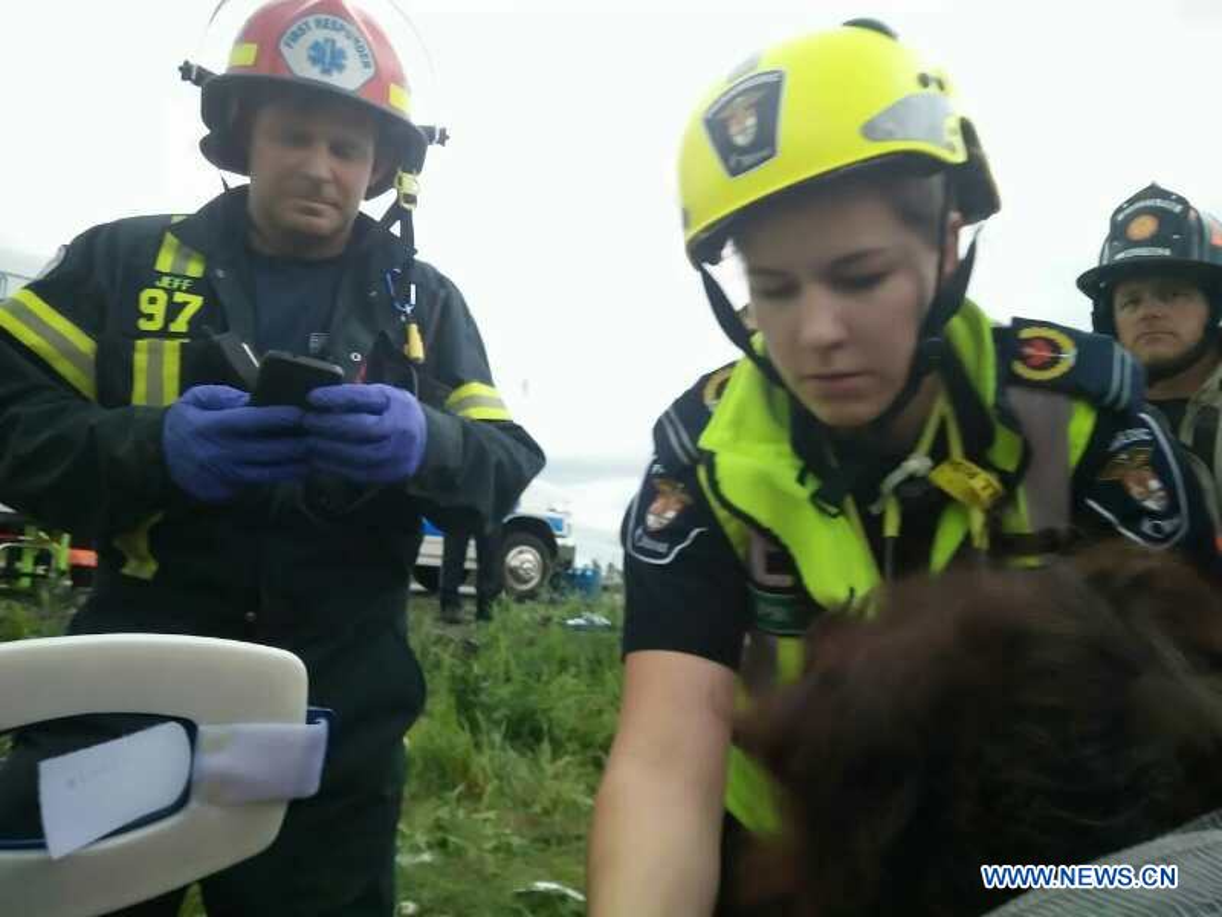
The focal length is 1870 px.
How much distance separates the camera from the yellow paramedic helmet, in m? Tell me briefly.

1.47 meters, roughly.

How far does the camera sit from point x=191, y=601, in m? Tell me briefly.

Close to 1.70 meters.

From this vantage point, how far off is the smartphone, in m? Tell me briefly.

Depth: 1.64 meters.

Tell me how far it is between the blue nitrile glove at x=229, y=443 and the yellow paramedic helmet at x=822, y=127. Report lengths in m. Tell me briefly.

Around 0.58 meters.

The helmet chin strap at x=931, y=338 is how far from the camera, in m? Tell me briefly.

Approximately 1.47 meters.

